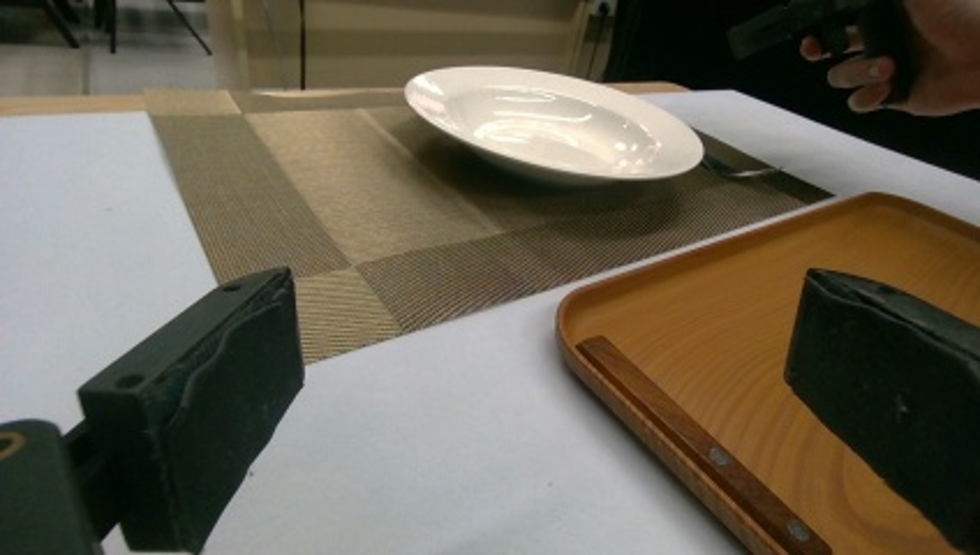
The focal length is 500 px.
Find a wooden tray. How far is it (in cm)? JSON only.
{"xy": [676, 331], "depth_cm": 22.8}
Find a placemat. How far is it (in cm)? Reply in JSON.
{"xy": [331, 190], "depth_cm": 28.9}
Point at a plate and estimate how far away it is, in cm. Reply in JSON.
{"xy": [548, 123], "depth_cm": 41.6}
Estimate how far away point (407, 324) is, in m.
0.208
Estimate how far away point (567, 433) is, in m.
0.175
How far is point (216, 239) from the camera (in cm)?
23.4
